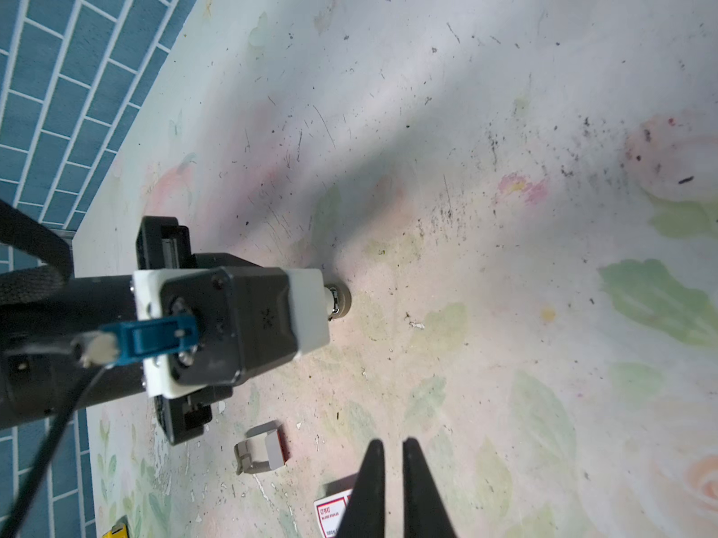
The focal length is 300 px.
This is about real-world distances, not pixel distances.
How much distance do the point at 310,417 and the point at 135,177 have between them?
0.505 meters

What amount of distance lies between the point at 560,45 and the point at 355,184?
0.152 metres

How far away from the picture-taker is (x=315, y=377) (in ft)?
0.868

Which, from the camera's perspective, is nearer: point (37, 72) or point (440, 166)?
point (440, 166)

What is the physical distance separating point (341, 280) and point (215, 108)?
0.288m

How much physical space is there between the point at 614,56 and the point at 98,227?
32.44 inches

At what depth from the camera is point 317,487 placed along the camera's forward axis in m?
0.256

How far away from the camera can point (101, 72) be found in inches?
20.62

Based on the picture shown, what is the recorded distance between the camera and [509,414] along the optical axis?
16.5cm

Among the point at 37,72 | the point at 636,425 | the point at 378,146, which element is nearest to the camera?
the point at 636,425

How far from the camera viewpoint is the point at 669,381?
0.123 meters

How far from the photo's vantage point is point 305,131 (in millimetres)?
290

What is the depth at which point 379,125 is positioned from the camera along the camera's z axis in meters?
0.237

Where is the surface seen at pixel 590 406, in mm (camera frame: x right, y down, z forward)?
(119, 66, 141)

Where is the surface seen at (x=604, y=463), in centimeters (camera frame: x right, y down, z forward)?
(12.3, 9.1, 13.6)

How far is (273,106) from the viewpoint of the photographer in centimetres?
32.3

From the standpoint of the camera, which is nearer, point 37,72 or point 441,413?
point 441,413
